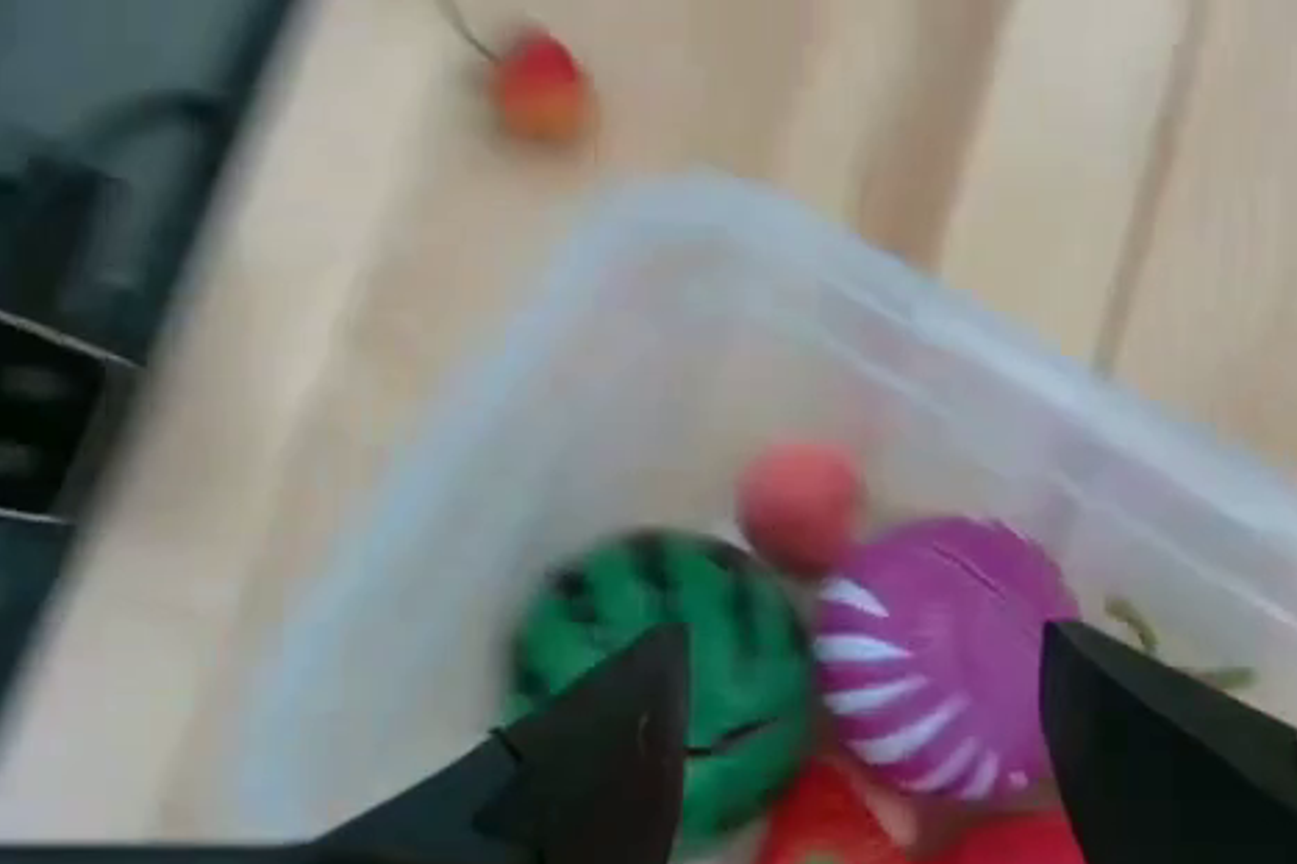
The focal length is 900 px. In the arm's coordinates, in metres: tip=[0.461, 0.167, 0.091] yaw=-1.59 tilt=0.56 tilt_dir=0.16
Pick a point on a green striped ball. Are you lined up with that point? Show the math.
Green striped ball: at (742, 662)
Spot straight below the gripper: (866, 662)
Offset right in the image ≈ -0.020 m
Offset up in the image ≈ 0.000 m
Image right, in the arm's axes = (cos(yaw), sin(yaw)) = (cos(-1.59), sin(-1.59)) = (-0.019, -1.000)
Image up, in the arm's axes = (-sin(yaw), cos(yaw)) = (1.000, -0.019)
Move = offset right · image right + offset up · image up = -0.020 · (-0.019, -1.000) + 0.000 · (1.000, -0.019) = (0.000, 0.020) m
Target = tip + move = (0.461, 0.167) + (0.000, 0.020) = (0.461, 0.187) m
Length of the move = √(0.000² + 0.020²) = 0.02000 m
Lined up (within 0.02 m)? 0.02000 ≥ 0.02, so no
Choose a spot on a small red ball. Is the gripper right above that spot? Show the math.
Small red ball: at (795, 501)
Spot straight below the gripper: (866, 662)
Offset right in the image ≈ -0.014 m
Offset up in the image ≈ 0.032 m
Image right, in the arm's axes = (cos(yaw), sin(yaw)) = (cos(-1.59), sin(-1.59)) = (-0.019, -1.000)
Image up, in the arm's axes = (-sin(yaw), cos(yaw)) = (1.000, -0.019)
Move = offset right · image right + offset up · image up = -0.014 · (-0.019, -1.000) + 0.032 · (1.000, -0.019) = (0.032, 0.013) m
Target = tip + move = (0.461, 0.167) + (0.032, 0.013) = (0.493, 0.180) m
Length of the move = √(0.032² + 0.013²) = 0.035 m
Lined up (within 0.02 m)? 0.035 ≥ 0.02, so no
